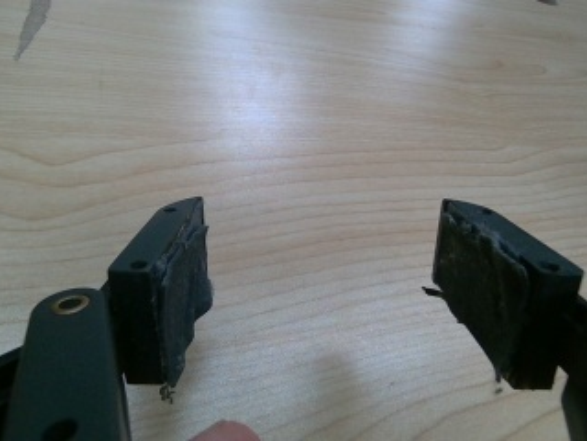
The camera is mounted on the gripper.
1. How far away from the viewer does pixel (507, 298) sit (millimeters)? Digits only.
75
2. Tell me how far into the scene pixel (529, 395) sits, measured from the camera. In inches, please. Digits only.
5.0
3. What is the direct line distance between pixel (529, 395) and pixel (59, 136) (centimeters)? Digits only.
18.7
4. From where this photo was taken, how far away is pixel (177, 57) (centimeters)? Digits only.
19.8
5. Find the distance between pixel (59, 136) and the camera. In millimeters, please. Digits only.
147
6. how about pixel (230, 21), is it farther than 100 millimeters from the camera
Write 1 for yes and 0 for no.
1
